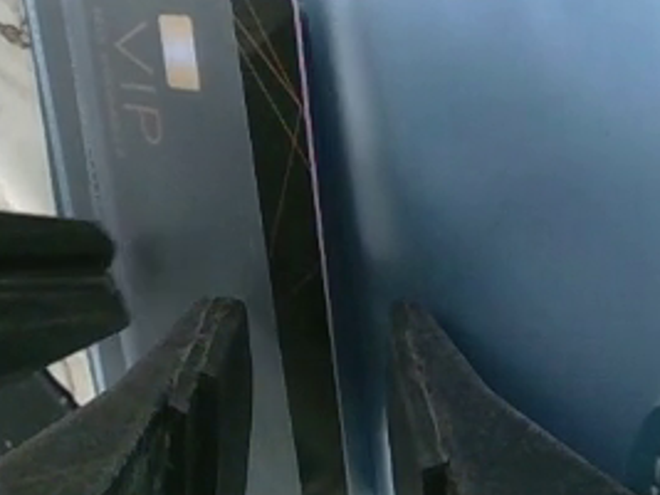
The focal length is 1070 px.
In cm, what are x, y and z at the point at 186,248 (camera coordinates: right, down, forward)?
(-2.3, 0.0, 17.4)

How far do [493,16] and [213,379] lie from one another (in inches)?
1.97

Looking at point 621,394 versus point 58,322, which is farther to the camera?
point 58,322

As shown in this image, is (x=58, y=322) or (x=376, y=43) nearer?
(x=376, y=43)

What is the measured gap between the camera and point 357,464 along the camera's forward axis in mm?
161

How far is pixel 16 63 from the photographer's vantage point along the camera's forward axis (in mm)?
222

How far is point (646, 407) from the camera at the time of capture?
0.12 m

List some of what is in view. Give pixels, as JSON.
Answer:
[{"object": "clear pocket", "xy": [203, 157]}]

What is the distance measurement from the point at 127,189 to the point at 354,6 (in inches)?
2.60

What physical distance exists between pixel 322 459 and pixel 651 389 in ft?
0.21

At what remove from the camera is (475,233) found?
129 mm

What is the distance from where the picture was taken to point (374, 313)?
5.77 inches

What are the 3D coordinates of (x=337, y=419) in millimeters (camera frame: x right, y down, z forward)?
(1, 25, 160)

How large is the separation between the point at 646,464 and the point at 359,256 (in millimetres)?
56

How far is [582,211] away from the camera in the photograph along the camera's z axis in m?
0.12

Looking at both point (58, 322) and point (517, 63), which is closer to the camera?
point (517, 63)

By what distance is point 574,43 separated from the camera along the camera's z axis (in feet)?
0.36

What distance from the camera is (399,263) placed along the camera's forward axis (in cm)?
14.1
